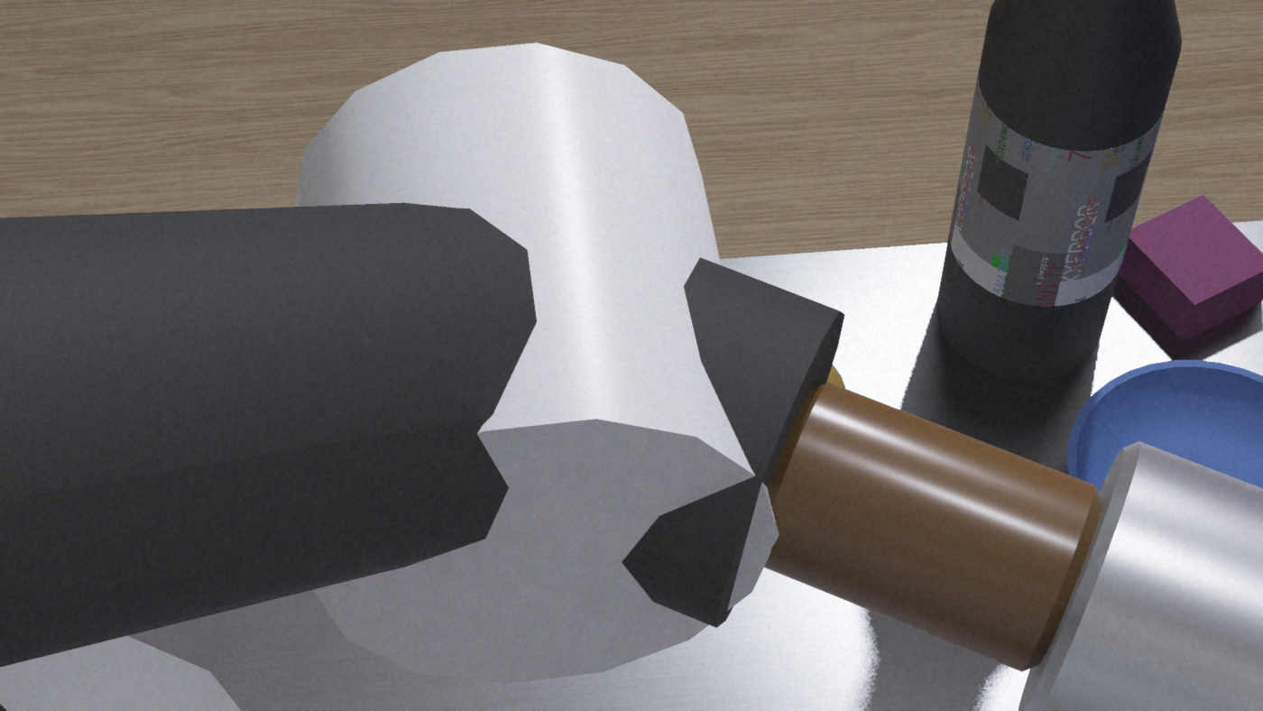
Is the distance from the camera to the block @ (1193, 267) smaller than the distance from the camera to pixel (602, 292)? (yes/no)
No.
Is the distance from the camera to pixel (195, 215) smaller than the distance from the camera to pixel (556, 590)? (yes/no)
Yes.
Is the distance from the camera to pixel (485, 43) smaller than the distance from the camera to pixel (1232, 316)? (yes/no)
No.
Is the distance from the camera to pixel (1235, 129) smaller than the distance from the camera to pixel (643, 272)? (yes/no)
No.
dist the block @ (1193, 267) to pixel (1235, 129)? No need to be exact. Write numbers in words.
One thousand one hundred thirty-three millimetres.
